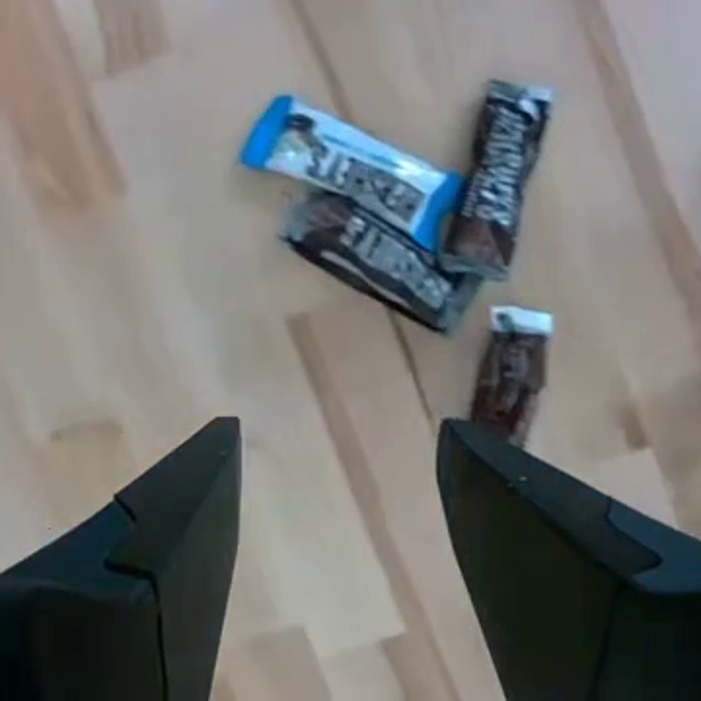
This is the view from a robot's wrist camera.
fingers to the dark brown candy bar located at <341, 236> forward along the gripper's axis (inches):
7
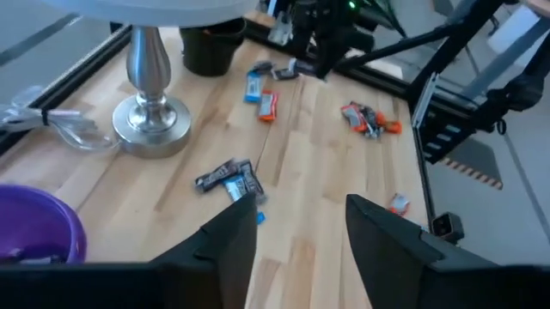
fingers to the purple basket located at <40, 226> forward along the gripper's axis (inches):
7
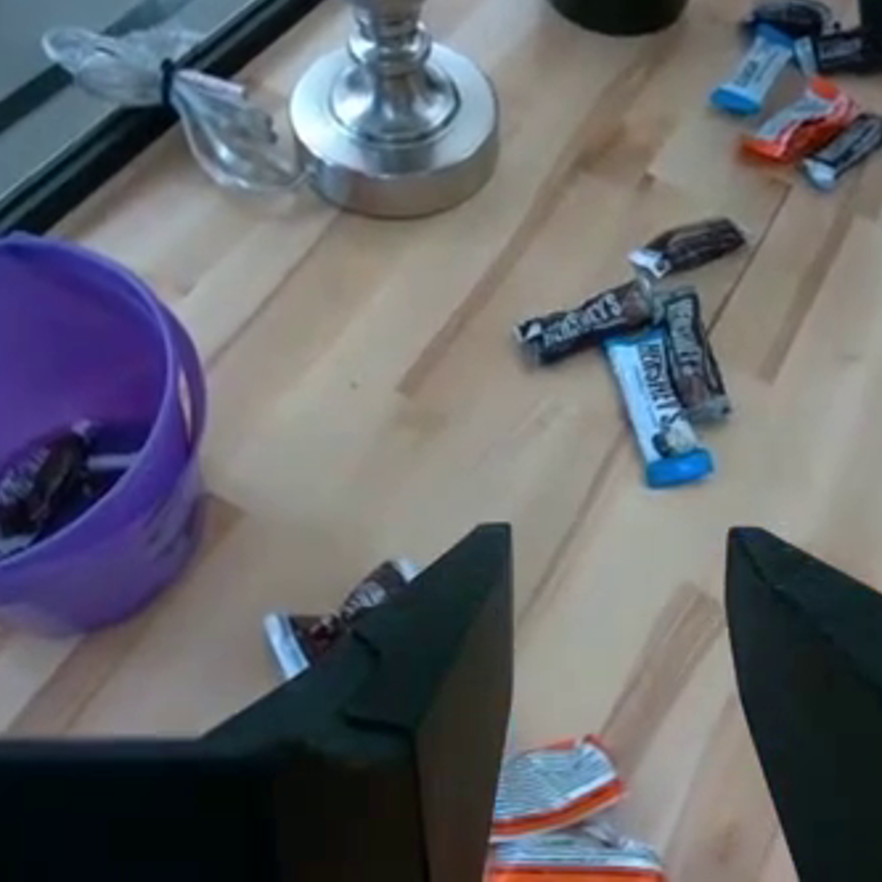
fingers to the purple basket located at <3, 340> forward along the gripper's axis (inches):
11
